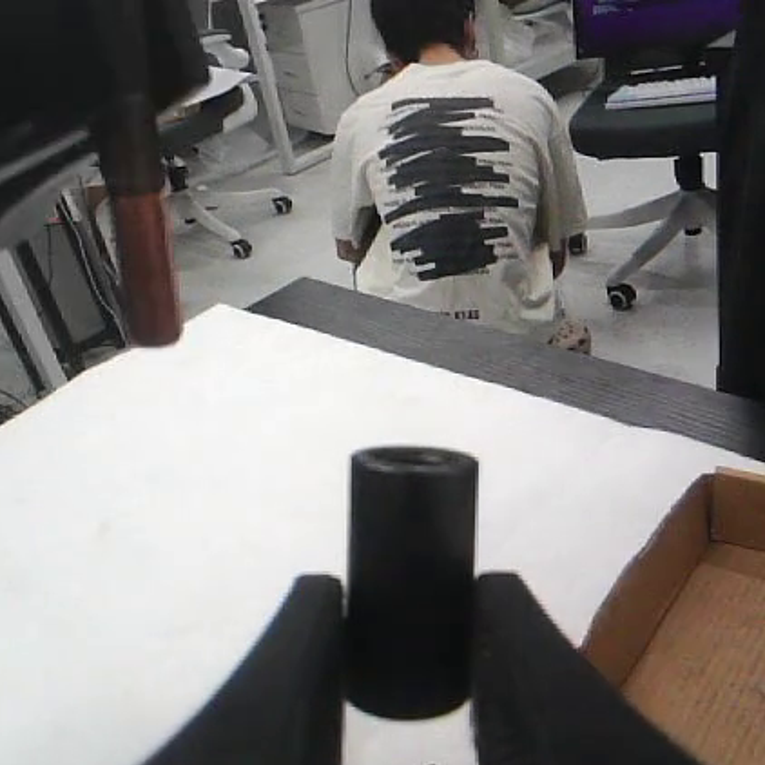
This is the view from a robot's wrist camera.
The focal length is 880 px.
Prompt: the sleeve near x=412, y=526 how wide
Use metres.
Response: 0.017 metres.

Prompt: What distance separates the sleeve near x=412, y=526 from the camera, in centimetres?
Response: 11.3 centimetres.

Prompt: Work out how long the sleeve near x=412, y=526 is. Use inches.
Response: 1.4 inches.

